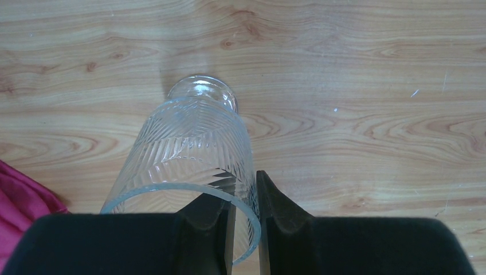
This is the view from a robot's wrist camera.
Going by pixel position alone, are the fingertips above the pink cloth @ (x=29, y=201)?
Yes.
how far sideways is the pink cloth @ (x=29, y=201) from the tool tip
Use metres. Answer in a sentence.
The arm's lateral step to align the jaws with the pink cloth @ (x=29, y=201) is 0.202 m to the left.
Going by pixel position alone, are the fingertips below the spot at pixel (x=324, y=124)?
Yes.
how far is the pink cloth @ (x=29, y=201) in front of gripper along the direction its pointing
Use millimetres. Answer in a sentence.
For the fingertips to be even with the pink cloth @ (x=29, y=201), the arm must advance 16 mm.
